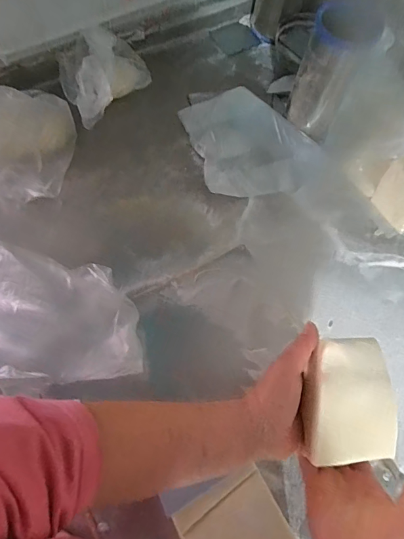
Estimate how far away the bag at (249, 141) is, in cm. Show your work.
Edges: (231, 89), (273, 194)
Actual span ≈ 19.9 cm
Span in the image = sqrt((273 - 231)^2 + (194 - 89)^2) = 113 px
Focal length ≈ 380 px
Distance from the camera = focal length * actual span / span in the image = 380 * 19.9 / 113 = 66.9 cm
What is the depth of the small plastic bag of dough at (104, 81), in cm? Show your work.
Edges: (66, 99), (133, 49)
Actual span ≈ 14.5 cm
Span in the image = sqrt((133 - 66)^2 + (99 - 49)^2) = 84 px
Distance from the camera = focal length * actual span / span in the image = 380 * 14.5 / 84 = 65.6 cm
